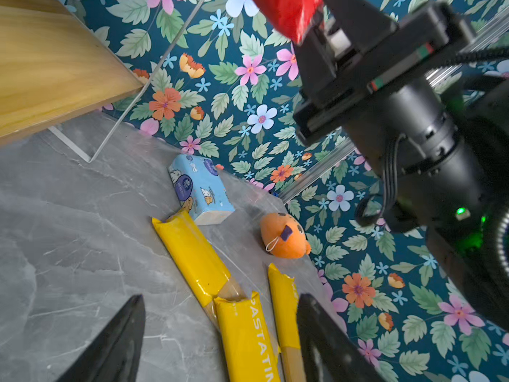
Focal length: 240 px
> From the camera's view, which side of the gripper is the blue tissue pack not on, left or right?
Right
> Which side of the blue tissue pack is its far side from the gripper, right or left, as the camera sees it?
Left
